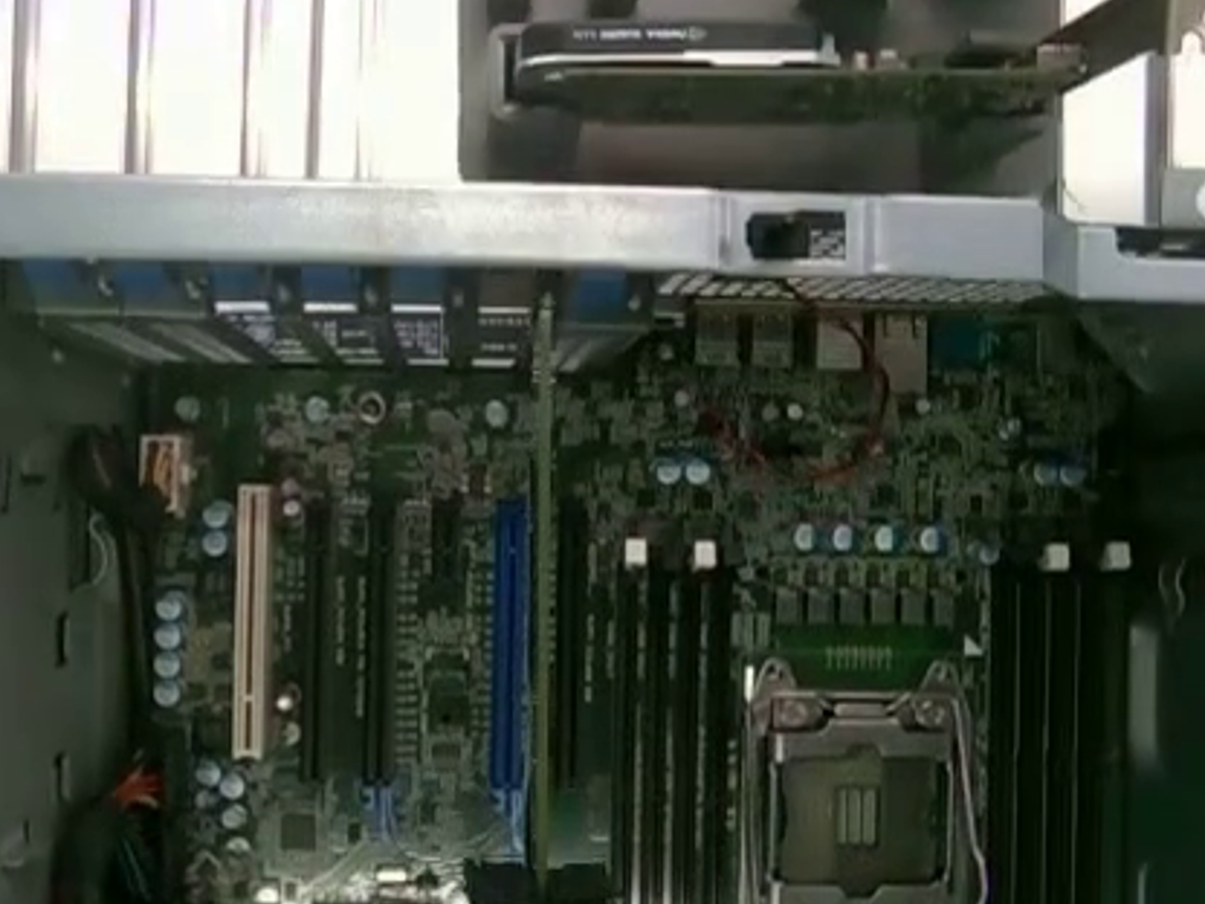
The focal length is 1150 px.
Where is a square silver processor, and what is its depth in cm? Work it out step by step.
Position in the image: (864, 809)
Edge pixels: (748, 815), (971, 815)
Size in pixels = 971 - 748 = 223 px
Physical size ~ 7.4 cm
Depth = focal length * physical size / size in pixels = 1150 * 7.4 / 223 = 38.2 cm
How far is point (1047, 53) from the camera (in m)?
0.316
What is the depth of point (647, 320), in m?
0.268
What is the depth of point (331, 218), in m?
0.222
